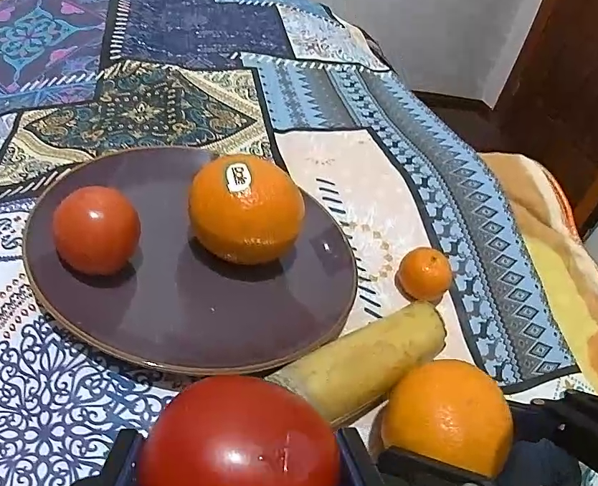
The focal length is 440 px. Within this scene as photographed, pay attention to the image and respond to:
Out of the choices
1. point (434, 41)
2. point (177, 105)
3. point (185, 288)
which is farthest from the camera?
point (434, 41)

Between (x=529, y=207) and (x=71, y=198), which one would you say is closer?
(x=71, y=198)

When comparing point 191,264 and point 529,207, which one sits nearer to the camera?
point 191,264

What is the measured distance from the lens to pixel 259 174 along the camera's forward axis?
240 mm

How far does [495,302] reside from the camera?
0.949 ft

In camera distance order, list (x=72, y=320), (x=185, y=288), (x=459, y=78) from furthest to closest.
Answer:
(x=459, y=78) → (x=185, y=288) → (x=72, y=320)

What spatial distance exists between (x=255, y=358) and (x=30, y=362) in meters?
0.110

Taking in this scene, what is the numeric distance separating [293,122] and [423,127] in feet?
0.424

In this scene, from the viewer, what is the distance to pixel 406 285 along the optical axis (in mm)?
278

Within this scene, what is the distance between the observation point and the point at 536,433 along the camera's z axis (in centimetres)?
18.3

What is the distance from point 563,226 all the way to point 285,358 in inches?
12.00

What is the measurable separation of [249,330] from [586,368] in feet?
0.833

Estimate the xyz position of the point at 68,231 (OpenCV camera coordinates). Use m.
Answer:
(-0.113, -0.009, 0.198)

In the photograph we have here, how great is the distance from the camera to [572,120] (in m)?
1.727

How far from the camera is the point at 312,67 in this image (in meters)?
0.488

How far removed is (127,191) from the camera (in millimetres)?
273

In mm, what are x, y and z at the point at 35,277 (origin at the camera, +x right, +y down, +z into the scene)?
(-129, 13, 190)

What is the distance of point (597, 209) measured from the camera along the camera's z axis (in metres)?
1.134

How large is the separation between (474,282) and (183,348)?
0.674ft

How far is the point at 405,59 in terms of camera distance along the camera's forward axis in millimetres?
1833

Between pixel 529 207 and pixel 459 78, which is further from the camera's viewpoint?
pixel 459 78

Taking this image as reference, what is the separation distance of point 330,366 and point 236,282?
8.5cm

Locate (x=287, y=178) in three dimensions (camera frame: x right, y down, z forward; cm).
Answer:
(-0.6, -3.8, 25.6)
